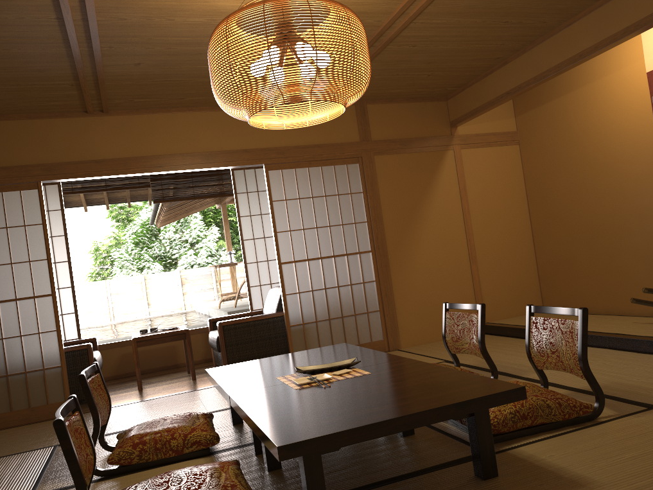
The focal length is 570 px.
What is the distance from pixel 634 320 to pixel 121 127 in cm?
471

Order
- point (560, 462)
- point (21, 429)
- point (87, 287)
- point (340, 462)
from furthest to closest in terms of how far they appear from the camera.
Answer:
point (87, 287) > point (21, 429) > point (340, 462) > point (560, 462)

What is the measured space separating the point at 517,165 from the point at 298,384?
14.4ft

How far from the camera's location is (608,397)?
3089 millimetres

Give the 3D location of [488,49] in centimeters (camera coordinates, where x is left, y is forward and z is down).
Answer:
(-134, 472, -161)

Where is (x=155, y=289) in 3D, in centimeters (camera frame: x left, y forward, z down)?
(373, 1235, 96)

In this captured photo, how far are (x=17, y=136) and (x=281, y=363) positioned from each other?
3.00m

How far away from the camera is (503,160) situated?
6.18m

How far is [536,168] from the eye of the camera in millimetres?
6050

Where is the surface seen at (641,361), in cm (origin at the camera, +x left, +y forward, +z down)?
(-209, 375, 77)

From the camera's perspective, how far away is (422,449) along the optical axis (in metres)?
2.67

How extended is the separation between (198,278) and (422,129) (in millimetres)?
8022

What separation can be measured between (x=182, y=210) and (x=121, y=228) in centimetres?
1322

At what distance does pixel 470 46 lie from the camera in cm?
460

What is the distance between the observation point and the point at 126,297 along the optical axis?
1215cm

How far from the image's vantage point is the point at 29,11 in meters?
3.08

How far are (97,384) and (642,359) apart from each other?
3496 millimetres

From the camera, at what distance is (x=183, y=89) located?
4.66 meters

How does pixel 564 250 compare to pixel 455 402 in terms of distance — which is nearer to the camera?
pixel 455 402

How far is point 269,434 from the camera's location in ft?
6.62

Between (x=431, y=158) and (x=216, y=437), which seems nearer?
(x=216, y=437)

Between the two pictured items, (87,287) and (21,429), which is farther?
(87,287)

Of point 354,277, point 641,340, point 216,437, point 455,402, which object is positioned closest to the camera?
point 455,402
